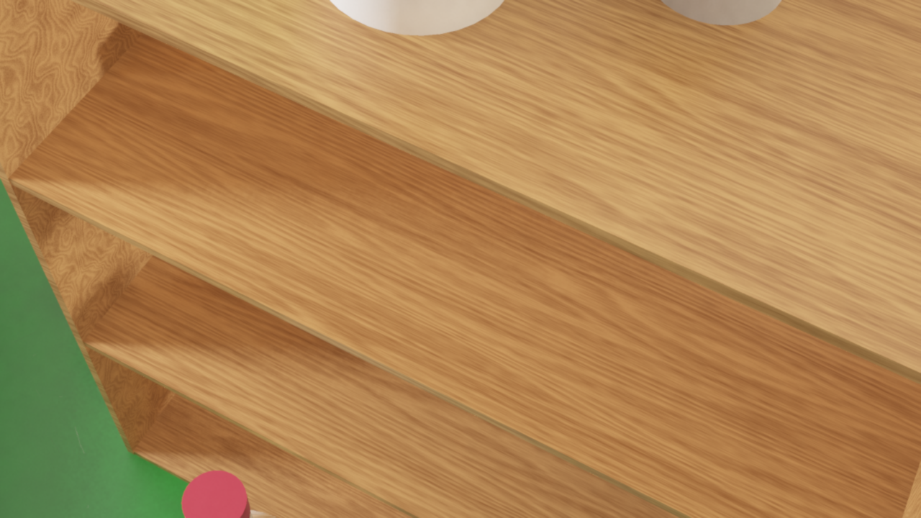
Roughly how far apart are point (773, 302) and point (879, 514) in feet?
0.640

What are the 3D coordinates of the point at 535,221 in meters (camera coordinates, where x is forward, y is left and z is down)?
(0.586, -0.038, -0.019)

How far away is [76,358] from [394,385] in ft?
1.060

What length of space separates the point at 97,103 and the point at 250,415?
20.9 centimetres

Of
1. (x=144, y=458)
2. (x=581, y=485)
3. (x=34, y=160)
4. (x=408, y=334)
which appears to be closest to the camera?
(x=408, y=334)

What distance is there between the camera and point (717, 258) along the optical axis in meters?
0.374

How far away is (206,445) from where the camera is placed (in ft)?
2.875

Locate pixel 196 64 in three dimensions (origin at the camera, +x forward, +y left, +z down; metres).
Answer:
(0.629, 0.141, -0.104)

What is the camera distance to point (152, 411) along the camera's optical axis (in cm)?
87.1

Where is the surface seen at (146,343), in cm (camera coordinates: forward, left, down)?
(72.9, 19.5, 5.3)

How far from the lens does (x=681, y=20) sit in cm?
43.0

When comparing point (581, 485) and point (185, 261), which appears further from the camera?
point (581, 485)

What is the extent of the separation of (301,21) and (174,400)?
1.764 feet

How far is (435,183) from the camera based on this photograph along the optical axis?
0.595 metres

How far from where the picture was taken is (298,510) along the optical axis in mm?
853

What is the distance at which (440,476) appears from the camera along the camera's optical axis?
0.692 metres

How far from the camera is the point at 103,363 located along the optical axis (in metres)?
0.766

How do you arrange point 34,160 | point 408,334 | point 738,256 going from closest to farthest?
point 738,256 < point 408,334 < point 34,160

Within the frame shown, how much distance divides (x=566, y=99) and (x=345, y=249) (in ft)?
0.642

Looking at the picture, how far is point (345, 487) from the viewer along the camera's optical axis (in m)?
0.865

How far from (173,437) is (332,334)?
380mm

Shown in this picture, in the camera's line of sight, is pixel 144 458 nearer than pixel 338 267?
No
